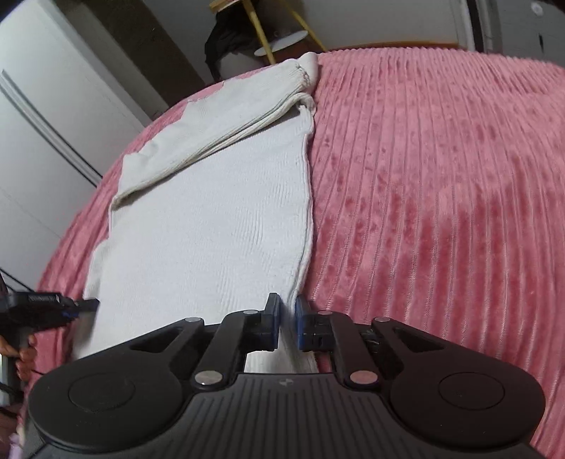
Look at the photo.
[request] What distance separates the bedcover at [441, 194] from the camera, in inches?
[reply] 6.3 in
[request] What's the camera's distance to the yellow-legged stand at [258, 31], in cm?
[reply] 121.8 cm
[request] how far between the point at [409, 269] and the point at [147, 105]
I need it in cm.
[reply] 356.9 cm
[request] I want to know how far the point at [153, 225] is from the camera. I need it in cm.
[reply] 31.9 cm
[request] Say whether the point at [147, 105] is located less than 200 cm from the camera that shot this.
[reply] no
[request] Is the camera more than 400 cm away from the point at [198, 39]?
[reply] no
